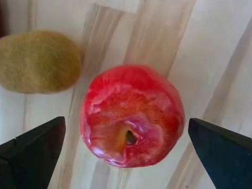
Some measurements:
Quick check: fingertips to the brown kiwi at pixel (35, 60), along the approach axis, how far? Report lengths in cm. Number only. 3.0
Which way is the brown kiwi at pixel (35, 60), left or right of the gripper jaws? left
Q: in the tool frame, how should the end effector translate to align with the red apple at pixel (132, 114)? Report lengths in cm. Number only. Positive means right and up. (+0.2, +0.8)
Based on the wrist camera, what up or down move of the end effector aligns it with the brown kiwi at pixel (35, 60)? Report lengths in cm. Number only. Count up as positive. +3.6
